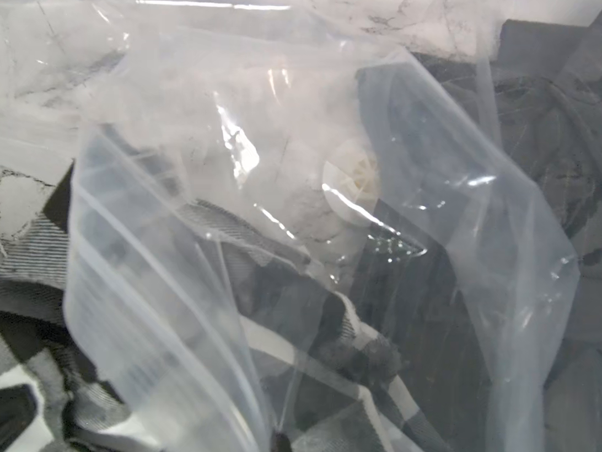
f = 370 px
Assess if the spot at pixel column 567, row 121 is at a larger distance from the camera than the spot at pixel column 404, row 32.
Answer:
Nope
Assess if the spot at pixel column 293, row 1 is at a larger distance from the camera than the spot at pixel column 597, row 74.
Answer:
Yep
Depth reading at the spot at pixel column 82, row 79, in cm? Number only.
Answer:
25.8
what depth is the spot at pixel column 457, row 49 at
Report lengths in cm. Number only.
Answer:
26.6
What's the length of the vector from the spot at pixel column 82, row 79 to the spot at pixel column 601, row 80, in cm? Number only.
Answer:
33.3
please estimate depth for the spot at pixel column 601, row 80
Report lengths in cm. Number only.
Answer:
23.9
